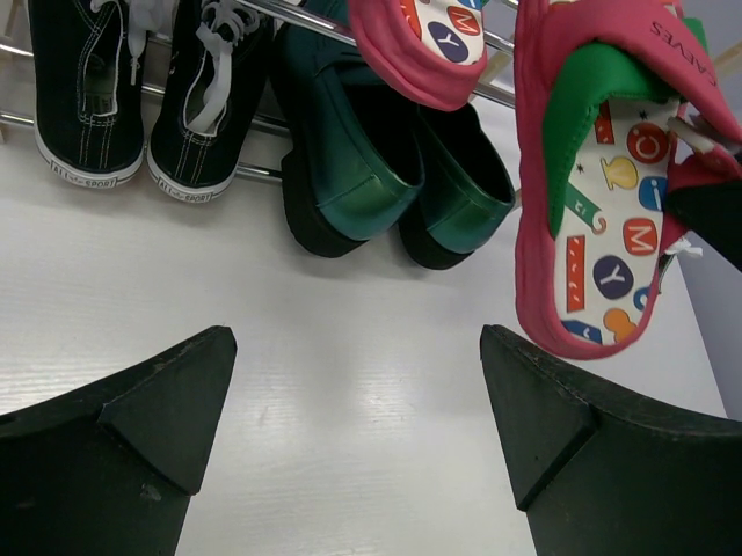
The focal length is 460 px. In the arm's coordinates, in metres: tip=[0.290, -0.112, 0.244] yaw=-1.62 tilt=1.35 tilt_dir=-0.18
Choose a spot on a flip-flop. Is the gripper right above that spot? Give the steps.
Flip-flop: at (606, 68)
Going straight down, the gripper lands at: (217, 423)
Offset right in the picture ≈ 0.115 m
Offset up in the picture ≈ 0.141 m
Picture right, in the arm's axes = (cos(yaw), sin(yaw)) = (cos(-1.62), sin(-1.62)) = (-0.049, -0.999)
Picture up, in the arm's axes = (-sin(yaw), cos(yaw)) = (0.999, -0.049)
Move = offset right * picture right + offset up * picture up = 0.115 * (-0.049, -0.999) + 0.141 * (0.999, -0.049) = (0.135, -0.122) m
Goal = tip + move = (0.290, -0.112) + (0.135, -0.122) = (0.425, -0.234) m
Distance to move = sqrt(0.135^2 + (-0.122)^2) = 0.182 m
Lined up (within 0.02 m)? 0.182 >= 0.02, so no
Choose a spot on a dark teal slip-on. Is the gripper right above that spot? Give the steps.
Dark teal slip-on: at (465, 202)
Going straight down, the gripper lands at: (217, 423)
Offset right in the picture ≈ 0.158 m
Offset up in the picture ≈ 0.174 m
Picture right, in the arm's axes = (cos(yaw), sin(yaw)) = (cos(-1.62), sin(-1.62)) = (-0.049, -0.999)
Picture up, in the arm's axes = (-sin(yaw), cos(yaw)) = (0.999, -0.049)
Move = offset right * picture right + offset up * picture up = 0.158 * (-0.049, -0.999) + 0.174 * (0.999, -0.049) = (0.166, -0.166) m
Goal = tip + move = (0.290, -0.112) + (0.166, -0.166) = (0.456, -0.278) m
Distance to move = sqrt(0.166^2 + (-0.166)^2) = 0.235 m
Lined up (within 0.02 m)? 0.235 >= 0.02, so no
